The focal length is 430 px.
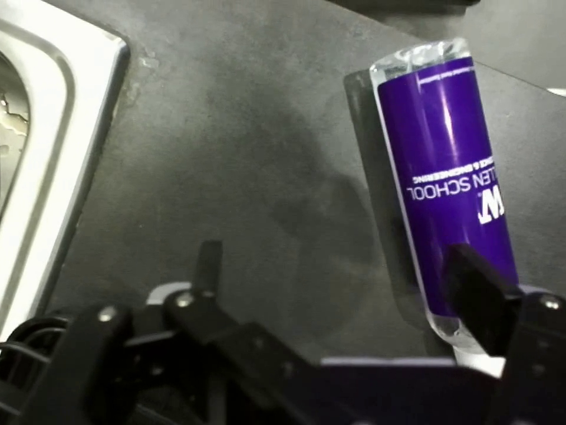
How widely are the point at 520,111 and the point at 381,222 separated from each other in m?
0.097

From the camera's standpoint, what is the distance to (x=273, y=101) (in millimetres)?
250

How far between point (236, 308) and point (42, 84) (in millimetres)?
177

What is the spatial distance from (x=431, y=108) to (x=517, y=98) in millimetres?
81

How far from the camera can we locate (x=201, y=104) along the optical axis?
251 millimetres

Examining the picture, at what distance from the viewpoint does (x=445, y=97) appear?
0.198 metres

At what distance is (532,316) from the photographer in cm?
11.2

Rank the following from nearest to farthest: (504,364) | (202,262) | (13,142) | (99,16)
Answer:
(504,364)
(202,262)
(99,16)
(13,142)

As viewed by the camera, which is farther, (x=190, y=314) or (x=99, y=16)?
(x=99, y=16)

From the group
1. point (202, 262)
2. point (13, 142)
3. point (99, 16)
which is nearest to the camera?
point (202, 262)

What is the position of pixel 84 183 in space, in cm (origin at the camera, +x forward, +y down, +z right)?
(25.7, -1.8, -12.1)

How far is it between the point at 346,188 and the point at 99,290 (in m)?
0.165

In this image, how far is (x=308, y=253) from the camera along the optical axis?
26.1 cm

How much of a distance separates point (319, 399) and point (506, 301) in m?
0.081

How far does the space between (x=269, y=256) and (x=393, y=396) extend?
0.585 ft

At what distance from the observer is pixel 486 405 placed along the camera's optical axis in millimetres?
79

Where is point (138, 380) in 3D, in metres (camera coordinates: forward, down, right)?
(0.110, 0.044, -0.037)

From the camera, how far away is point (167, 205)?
25.8cm

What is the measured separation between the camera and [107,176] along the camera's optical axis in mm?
257

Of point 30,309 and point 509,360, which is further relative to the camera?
point 30,309

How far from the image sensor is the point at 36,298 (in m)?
0.263

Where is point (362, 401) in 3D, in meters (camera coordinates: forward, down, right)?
(0.076, 0.033, 0.014)
